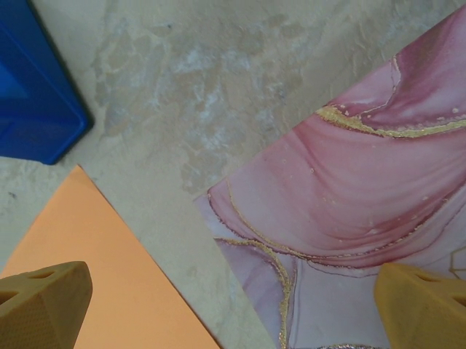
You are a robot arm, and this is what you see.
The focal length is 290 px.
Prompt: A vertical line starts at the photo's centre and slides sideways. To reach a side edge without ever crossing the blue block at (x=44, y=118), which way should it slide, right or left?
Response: Right.

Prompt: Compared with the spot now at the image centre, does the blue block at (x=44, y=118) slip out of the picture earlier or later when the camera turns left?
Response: Later.

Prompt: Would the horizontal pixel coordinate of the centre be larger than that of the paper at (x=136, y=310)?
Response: Yes.

